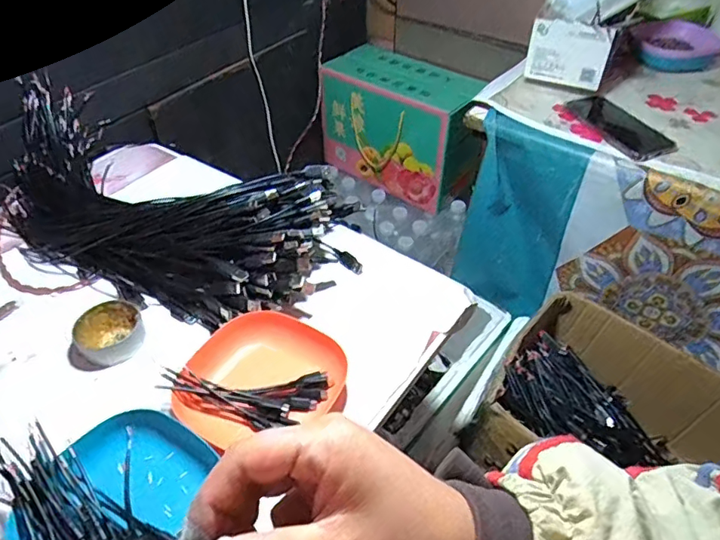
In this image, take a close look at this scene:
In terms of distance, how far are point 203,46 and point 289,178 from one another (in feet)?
1.27

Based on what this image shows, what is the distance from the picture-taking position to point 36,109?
67.3cm

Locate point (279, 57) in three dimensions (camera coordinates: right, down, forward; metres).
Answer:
(-0.153, -0.403, 0.995)

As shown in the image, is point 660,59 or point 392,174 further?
point 392,174

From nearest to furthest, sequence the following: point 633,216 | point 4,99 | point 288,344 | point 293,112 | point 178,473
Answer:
point 178,473, point 288,344, point 4,99, point 633,216, point 293,112

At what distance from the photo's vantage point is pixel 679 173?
0.68m

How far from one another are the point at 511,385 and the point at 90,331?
1.619ft

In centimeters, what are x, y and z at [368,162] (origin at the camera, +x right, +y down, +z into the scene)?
(1.9, -23.2, 113.0)

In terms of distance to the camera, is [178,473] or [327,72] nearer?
[178,473]

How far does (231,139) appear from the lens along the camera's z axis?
3.131ft

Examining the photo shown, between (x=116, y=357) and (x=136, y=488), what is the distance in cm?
14.4

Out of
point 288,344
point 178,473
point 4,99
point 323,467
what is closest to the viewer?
point 323,467

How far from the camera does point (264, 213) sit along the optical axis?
0.56 meters

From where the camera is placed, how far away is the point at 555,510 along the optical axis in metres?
0.26

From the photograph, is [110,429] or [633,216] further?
[633,216]

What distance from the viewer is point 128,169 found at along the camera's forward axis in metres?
0.75

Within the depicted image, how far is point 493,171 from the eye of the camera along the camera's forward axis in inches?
32.73

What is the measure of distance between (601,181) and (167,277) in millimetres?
575

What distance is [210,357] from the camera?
1.600 ft

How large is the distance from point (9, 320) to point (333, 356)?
1.169 feet

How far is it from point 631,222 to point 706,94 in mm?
281

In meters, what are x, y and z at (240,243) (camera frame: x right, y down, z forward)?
(-0.124, -0.028, 0.545)

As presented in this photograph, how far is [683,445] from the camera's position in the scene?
0.83 m
